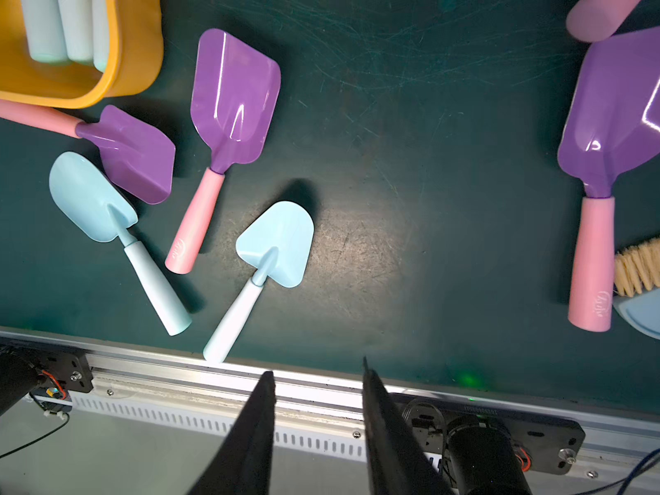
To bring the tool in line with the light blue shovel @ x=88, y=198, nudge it left.
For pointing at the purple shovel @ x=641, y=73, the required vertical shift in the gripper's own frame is up.
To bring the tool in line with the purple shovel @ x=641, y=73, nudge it right.
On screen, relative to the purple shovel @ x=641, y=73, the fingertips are lower.
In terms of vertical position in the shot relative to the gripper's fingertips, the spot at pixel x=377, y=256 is further up.
